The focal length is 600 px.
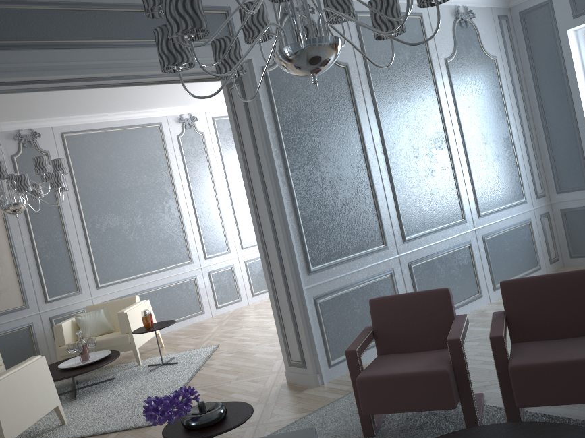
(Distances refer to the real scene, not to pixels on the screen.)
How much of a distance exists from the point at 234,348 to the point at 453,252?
7.27 ft

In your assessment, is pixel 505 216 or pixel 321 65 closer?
pixel 321 65

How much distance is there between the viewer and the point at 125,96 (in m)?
6.43

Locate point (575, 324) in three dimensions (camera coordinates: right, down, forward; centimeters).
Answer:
(136, 51, 292)

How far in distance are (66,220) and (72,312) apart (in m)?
1.03

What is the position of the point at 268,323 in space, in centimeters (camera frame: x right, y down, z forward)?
(-27, 114, 650)

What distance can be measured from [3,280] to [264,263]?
349 centimetres

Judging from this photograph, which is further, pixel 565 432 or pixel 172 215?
pixel 172 215

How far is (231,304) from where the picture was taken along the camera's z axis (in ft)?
25.9

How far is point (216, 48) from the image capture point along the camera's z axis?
2.28 m

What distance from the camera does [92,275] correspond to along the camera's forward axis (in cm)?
680

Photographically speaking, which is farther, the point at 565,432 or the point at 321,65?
the point at 565,432

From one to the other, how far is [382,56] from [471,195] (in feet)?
4.86

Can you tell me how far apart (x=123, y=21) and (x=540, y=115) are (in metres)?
4.32

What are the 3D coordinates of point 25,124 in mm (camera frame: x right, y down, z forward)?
(-2943, -1037, 6510)

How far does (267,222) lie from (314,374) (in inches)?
42.5

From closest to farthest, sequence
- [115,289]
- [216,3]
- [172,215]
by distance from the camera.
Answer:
[216,3] < [115,289] < [172,215]

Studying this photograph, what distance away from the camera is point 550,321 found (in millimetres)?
2965

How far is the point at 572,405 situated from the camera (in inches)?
115

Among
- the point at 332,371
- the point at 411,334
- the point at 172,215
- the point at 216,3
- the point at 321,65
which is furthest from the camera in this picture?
the point at 172,215

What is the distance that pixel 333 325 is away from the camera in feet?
13.6

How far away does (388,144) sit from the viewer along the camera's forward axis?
4720 mm

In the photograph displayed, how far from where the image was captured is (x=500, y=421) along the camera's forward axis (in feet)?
9.49
